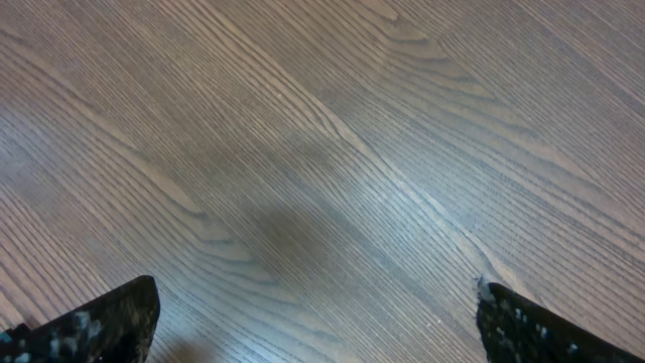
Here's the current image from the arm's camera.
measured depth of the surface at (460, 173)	32.6 cm
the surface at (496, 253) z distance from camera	31.9 cm
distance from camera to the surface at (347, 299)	32.1 cm
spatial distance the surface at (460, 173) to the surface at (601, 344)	28.0 cm
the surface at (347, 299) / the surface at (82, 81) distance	35.9 cm
